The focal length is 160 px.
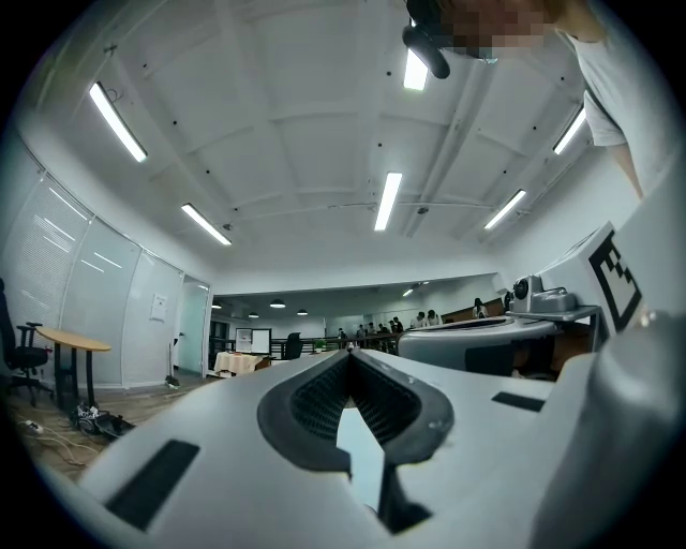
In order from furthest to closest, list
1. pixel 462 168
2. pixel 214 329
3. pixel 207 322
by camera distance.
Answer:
pixel 214 329, pixel 207 322, pixel 462 168

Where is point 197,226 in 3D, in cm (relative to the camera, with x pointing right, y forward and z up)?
(-329.7, 282.7, 102.2)

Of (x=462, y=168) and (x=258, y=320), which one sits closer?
(x=462, y=168)

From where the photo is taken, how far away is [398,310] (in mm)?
5107

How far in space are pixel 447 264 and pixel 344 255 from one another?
8.689ft

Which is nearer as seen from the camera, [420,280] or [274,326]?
[420,280]

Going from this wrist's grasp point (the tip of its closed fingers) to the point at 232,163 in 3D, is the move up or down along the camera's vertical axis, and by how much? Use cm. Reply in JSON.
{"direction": "up", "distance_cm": 185.8}

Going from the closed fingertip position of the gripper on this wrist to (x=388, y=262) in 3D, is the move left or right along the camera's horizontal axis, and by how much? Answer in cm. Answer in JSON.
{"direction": "right", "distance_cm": 104.5}

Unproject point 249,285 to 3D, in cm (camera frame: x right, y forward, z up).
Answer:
(-233.2, 361.9, -33.3)

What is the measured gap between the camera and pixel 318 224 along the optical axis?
378.4 centimetres

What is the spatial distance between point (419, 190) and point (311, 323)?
467.1cm

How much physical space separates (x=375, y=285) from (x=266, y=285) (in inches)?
101.08

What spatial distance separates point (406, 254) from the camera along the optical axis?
385.5 cm

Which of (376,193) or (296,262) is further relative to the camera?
(296,262)

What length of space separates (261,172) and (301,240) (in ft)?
6.350

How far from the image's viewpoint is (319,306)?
17.102 ft

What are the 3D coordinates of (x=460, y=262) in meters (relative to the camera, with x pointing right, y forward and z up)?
(3.069, 3.757, 0.266)

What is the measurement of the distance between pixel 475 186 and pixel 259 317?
22.813 ft

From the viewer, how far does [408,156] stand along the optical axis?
2.198 metres

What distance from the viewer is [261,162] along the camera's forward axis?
2167mm

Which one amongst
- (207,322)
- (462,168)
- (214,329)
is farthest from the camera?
(214,329)

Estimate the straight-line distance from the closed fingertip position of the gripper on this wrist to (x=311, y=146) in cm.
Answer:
279.4

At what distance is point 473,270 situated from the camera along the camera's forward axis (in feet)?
12.005

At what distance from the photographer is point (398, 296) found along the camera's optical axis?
17.355 feet

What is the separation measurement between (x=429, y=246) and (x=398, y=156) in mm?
2491

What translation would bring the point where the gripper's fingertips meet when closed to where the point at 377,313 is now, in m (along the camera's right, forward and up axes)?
(1.069, 4.980, -1.292)

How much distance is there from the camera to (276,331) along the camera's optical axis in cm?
488.9
